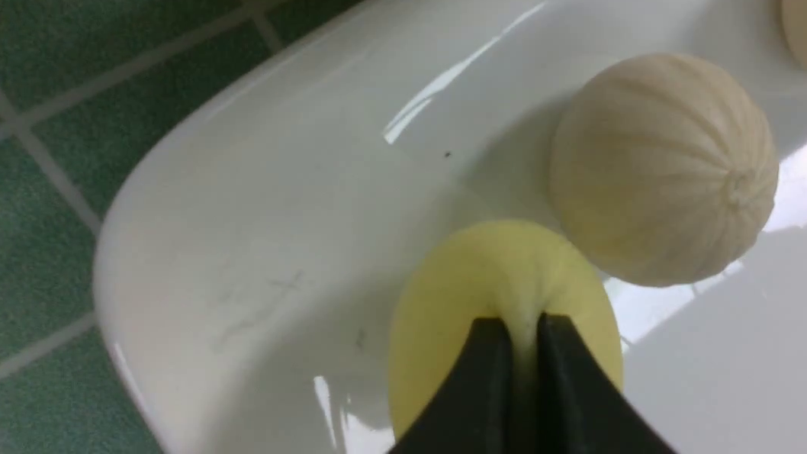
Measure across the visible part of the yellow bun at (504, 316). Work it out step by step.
True size ≈ 3.8 cm
Endpoints: (391, 341), (606, 294)
Size in pixels = √((606 − 391)² + (341 − 294)²) = 220 px
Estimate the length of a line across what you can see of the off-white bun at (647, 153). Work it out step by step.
True size ≈ 4.8 cm
Endpoints: (583, 87), (742, 252)
Size in pixels = √((742 − 583)² + (252 − 87)²) = 229 px
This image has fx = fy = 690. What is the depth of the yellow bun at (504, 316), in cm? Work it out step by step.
Depth = focal length × true size / size in pixels = 690 × 3.8 / 220 = 11.9 cm
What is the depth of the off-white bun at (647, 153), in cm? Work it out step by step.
Depth = focal length × true size / size in pixels = 690 × 4.8 / 229 = 14.5 cm
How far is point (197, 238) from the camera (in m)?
0.127
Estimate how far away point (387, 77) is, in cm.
13.9
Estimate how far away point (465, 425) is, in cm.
8.0
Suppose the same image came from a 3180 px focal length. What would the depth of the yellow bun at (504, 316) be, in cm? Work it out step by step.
Depth = focal length × true size / size in pixels = 3180 × 3.8 / 220 = 54.9 cm
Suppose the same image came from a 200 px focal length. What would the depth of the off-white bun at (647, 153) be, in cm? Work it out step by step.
Depth = focal length × true size / size in pixels = 200 × 4.8 / 229 = 4.2 cm
